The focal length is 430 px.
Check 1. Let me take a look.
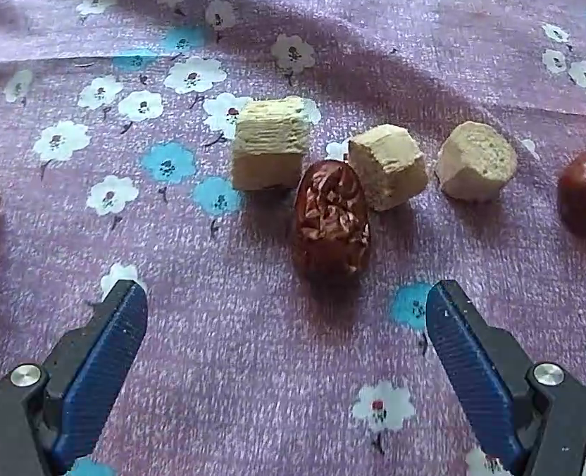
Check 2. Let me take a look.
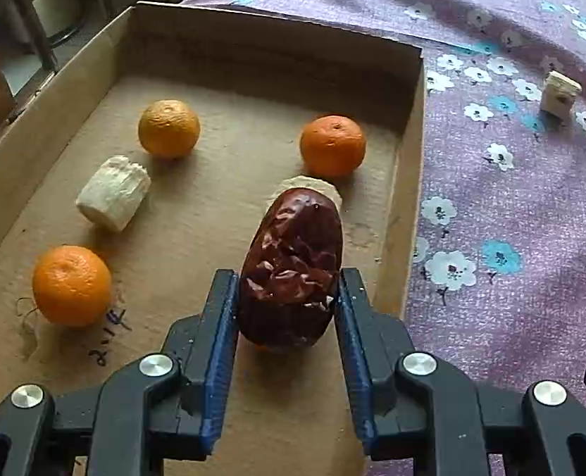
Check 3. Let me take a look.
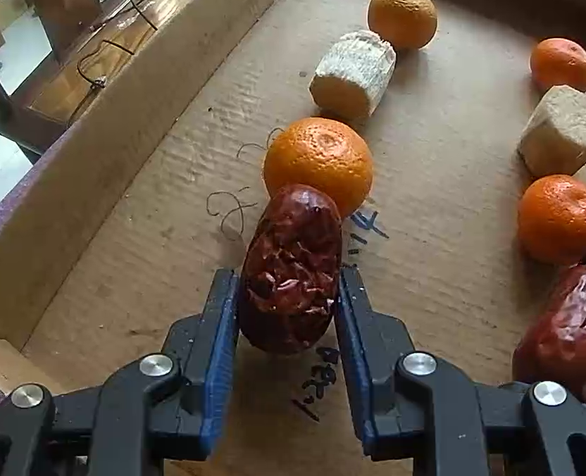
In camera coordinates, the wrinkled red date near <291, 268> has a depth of eleven centimetres.
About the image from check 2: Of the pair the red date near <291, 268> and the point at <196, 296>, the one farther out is the point at <196, 296>.
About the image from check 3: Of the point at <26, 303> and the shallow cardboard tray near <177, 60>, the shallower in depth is the point at <26, 303>.
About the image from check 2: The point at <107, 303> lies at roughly seventeen centimetres from the camera.
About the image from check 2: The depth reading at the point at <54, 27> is one hundred fifty centimetres.
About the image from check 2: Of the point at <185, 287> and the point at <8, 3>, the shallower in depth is the point at <185, 287>.
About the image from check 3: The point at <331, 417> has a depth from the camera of twelve centimetres.
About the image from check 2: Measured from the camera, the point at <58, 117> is twenty-two centimetres away.
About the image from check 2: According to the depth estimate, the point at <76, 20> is one hundred sixty-one centimetres from the camera.
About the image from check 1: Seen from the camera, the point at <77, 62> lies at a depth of eighteen centimetres.
